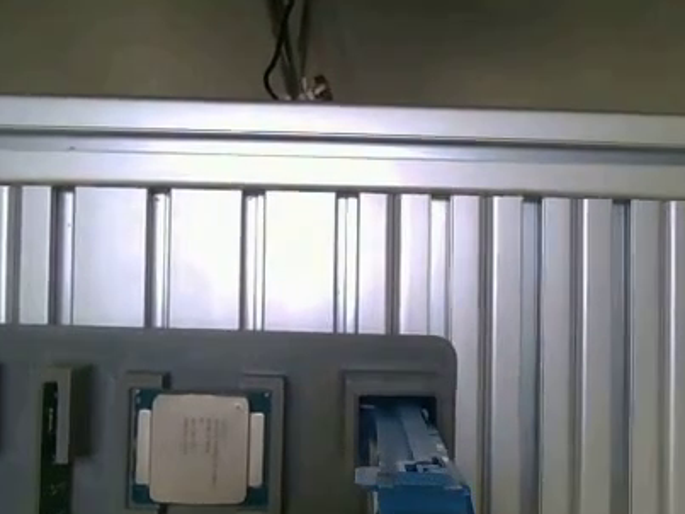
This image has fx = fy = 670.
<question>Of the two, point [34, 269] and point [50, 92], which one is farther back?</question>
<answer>point [50, 92]</answer>
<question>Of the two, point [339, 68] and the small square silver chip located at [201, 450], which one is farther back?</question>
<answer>point [339, 68]</answer>
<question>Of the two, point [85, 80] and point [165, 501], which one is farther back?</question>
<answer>point [85, 80]</answer>
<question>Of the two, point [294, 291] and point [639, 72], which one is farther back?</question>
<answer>point [639, 72]</answer>
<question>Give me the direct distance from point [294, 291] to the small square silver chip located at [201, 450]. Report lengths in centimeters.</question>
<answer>7.3 centimetres</answer>
